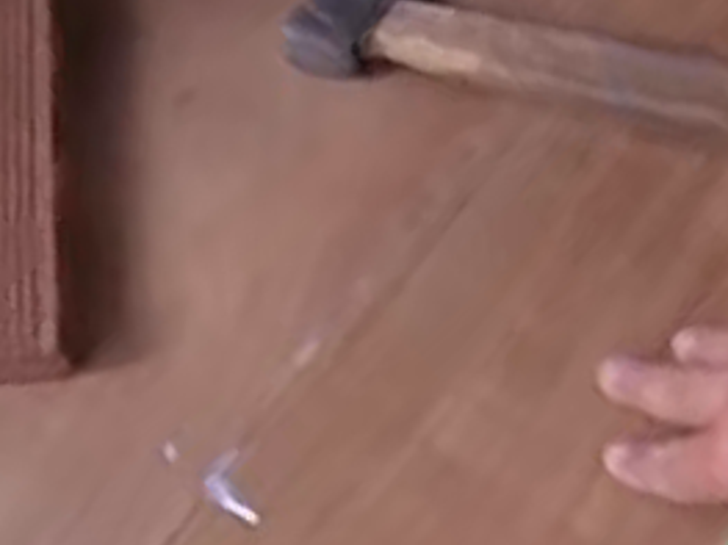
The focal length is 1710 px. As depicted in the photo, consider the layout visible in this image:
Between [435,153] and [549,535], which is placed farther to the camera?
[435,153]

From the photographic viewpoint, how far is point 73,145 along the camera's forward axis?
0.690 m

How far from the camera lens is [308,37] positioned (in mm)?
698

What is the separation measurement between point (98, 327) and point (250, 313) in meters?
0.056

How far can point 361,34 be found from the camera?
70.6cm

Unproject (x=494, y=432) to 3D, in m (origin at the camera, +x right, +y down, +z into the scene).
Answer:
(0.048, 0.059, 0.630)

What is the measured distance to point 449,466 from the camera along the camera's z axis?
0.628 meters

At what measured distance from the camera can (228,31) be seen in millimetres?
715

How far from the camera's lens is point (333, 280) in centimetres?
66.4

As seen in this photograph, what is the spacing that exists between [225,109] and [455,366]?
0.144 meters

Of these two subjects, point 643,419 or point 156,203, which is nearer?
point 643,419

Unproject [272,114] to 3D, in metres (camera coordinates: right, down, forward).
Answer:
(-0.036, -0.063, 0.697)

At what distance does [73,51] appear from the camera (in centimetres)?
70.8

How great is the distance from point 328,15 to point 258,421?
0.561ft

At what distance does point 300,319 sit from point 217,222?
5.3 centimetres

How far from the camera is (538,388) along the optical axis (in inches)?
25.05

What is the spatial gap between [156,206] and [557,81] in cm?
16.3

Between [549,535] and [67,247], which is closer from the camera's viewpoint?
[549,535]

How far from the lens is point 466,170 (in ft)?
2.238

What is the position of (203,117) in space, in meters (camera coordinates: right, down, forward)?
(-0.063, -0.062, 0.696)

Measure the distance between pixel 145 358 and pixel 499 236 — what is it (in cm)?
14.1
